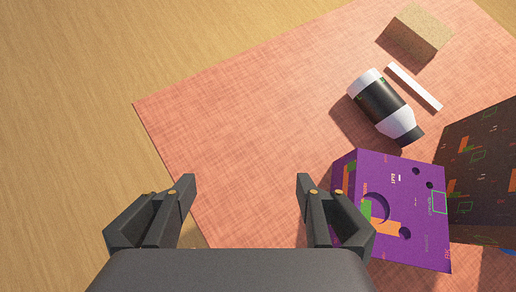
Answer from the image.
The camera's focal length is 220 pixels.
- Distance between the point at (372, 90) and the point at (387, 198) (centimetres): 13.0
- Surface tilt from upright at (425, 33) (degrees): 90
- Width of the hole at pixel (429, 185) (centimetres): 0.7
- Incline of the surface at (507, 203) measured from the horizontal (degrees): 90
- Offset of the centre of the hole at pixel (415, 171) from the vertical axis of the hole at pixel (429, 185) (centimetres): 1.7
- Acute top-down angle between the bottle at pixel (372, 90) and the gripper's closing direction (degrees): 57
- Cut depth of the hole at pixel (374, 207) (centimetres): 0.4
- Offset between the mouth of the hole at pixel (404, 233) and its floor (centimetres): 0.5
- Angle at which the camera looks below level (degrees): 71
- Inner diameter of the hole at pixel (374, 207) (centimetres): 2.8
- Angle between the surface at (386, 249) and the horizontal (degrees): 0
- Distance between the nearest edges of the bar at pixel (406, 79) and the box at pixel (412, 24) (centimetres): 4.0
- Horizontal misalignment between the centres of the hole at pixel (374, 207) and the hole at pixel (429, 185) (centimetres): 6.1
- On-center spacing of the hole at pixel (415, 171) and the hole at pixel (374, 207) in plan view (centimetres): 5.8
